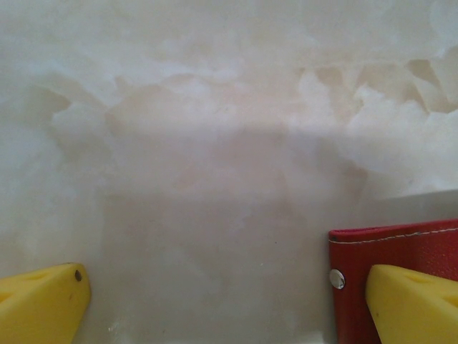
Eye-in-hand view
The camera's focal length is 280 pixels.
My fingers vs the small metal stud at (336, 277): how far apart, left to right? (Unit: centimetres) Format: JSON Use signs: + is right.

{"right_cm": 3.8}

